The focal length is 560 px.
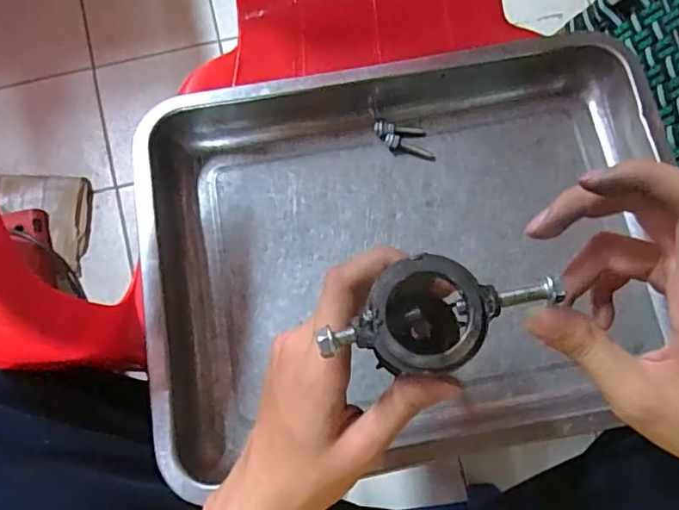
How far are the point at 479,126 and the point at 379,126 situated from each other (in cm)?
8.5

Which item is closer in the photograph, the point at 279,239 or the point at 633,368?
the point at 633,368

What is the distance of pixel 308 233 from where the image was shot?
0.446 metres

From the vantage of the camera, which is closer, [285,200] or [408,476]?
[285,200]

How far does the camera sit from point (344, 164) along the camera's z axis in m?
0.457

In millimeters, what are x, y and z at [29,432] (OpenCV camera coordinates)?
(-191, 110, 359)

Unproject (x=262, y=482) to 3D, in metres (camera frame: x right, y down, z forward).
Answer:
(-0.037, 0.110, 0.274)

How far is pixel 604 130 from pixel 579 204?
261mm

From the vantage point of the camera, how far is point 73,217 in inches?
34.70

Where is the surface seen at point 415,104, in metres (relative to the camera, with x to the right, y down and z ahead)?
(0.064, -0.126, 0.464)

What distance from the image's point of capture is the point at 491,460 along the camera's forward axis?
790 mm

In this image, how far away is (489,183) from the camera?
17.57 inches

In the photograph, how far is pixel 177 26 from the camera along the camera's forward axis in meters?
0.930

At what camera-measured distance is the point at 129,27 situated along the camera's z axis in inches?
36.87

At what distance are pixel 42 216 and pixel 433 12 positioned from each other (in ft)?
2.203

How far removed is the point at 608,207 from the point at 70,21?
0.992 m

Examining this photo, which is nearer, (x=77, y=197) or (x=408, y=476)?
(x=408, y=476)

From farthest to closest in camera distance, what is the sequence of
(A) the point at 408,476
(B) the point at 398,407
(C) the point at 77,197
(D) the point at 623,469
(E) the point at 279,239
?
1. (C) the point at 77,197
2. (A) the point at 408,476
3. (E) the point at 279,239
4. (D) the point at 623,469
5. (B) the point at 398,407

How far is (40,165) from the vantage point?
0.893 meters

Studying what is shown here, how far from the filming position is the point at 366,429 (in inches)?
10.07

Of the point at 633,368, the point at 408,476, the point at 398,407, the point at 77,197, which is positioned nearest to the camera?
the point at 633,368

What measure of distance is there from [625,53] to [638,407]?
0.312 m

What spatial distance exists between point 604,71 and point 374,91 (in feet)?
0.613
